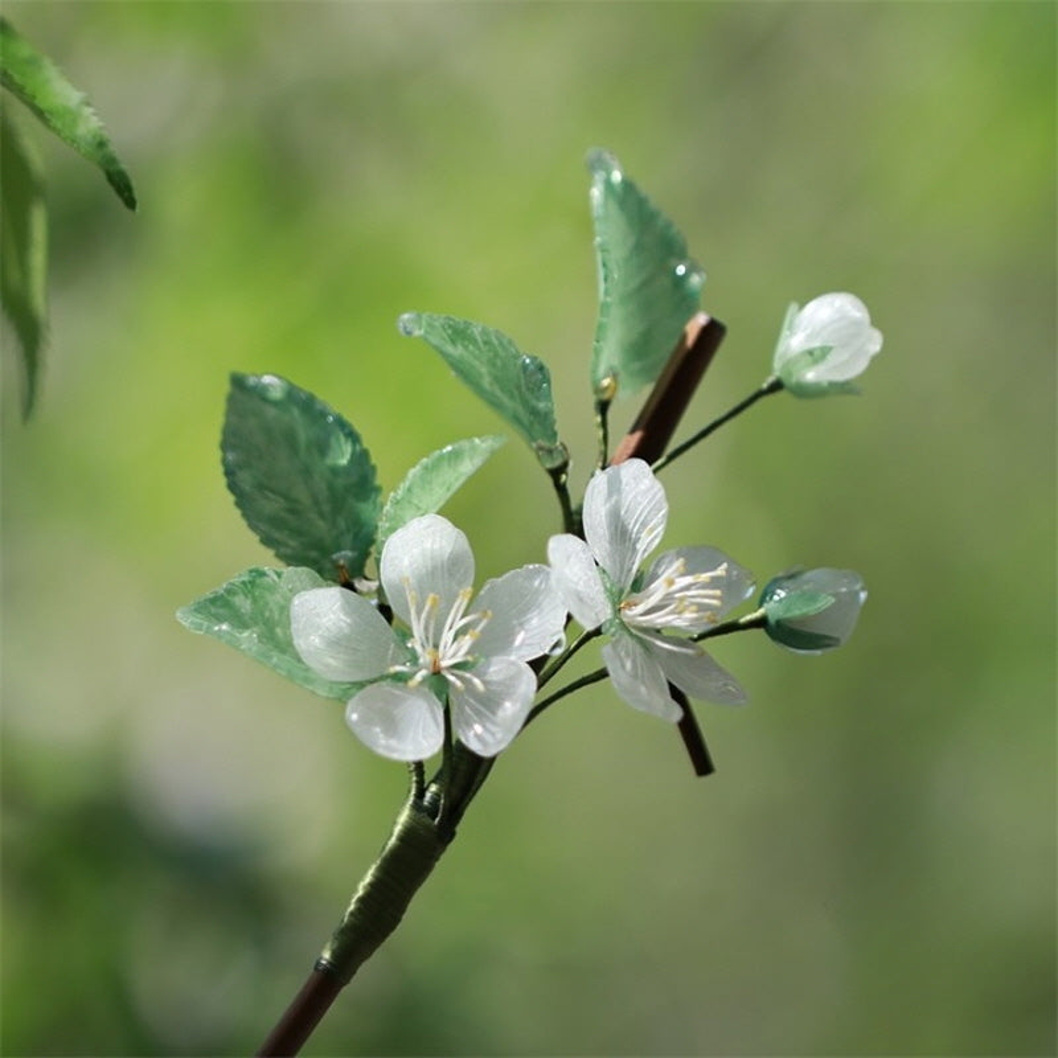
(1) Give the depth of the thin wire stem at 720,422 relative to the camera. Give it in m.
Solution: 0.243
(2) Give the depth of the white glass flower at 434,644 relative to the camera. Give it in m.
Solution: 0.225
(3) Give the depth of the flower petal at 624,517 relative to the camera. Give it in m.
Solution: 0.228
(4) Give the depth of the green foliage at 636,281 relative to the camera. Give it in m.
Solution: 0.254
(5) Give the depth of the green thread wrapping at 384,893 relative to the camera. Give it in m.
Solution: 0.220
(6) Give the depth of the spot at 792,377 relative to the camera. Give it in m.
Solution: 0.252
